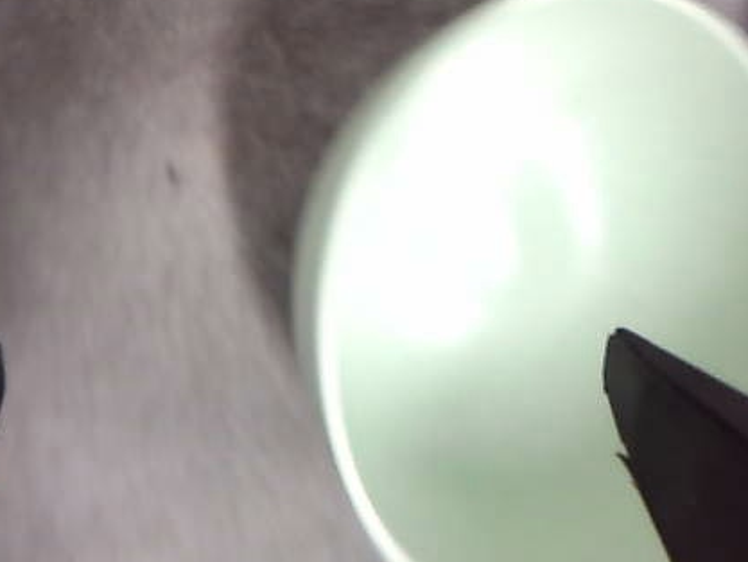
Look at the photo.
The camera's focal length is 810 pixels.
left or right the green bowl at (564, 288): Right
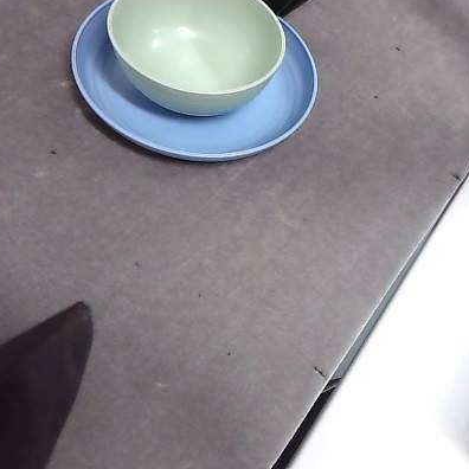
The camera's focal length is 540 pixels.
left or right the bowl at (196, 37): Left
